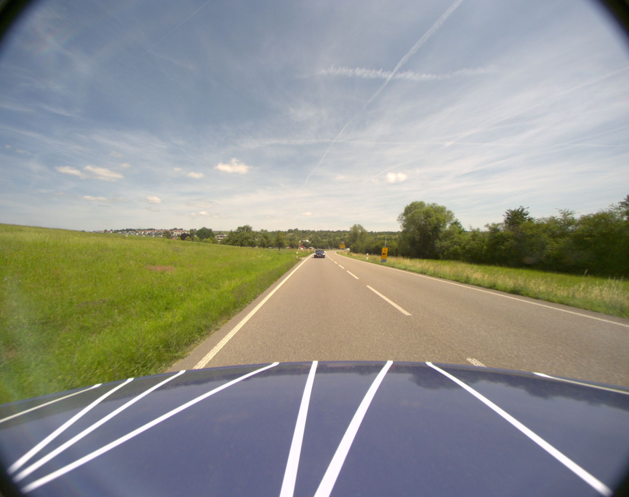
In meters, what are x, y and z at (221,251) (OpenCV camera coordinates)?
(-10.13, 0.08, 23.87)

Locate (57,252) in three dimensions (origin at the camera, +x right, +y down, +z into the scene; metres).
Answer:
(-12.87, 0.10, 11.00)

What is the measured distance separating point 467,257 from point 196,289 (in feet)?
152

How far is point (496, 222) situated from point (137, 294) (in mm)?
45394

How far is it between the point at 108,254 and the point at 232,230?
57.8 metres

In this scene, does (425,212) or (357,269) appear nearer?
(357,269)

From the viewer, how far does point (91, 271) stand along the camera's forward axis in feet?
23.8

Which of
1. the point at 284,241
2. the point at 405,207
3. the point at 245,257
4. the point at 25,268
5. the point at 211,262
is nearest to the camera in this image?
the point at 25,268

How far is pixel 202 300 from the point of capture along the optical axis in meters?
6.90

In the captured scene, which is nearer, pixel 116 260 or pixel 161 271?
pixel 161 271

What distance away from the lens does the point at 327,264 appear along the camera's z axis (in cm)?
2184

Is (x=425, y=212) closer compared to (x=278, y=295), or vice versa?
(x=278, y=295)

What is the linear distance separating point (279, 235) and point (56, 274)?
58470mm

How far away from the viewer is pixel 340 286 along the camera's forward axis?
9.65 meters

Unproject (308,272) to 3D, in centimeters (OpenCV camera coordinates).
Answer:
(-46, 146, 1497)

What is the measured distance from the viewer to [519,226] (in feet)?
107

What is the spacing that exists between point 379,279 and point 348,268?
6214 millimetres

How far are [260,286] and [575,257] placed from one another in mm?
34760

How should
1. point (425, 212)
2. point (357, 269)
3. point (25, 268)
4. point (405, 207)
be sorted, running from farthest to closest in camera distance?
point (405, 207) → point (425, 212) → point (357, 269) → point (25, 268)

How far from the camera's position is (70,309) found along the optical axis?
16.4 feet

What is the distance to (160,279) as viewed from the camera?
8.97m

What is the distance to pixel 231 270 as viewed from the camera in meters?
13.5

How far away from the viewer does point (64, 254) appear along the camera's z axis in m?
10.2
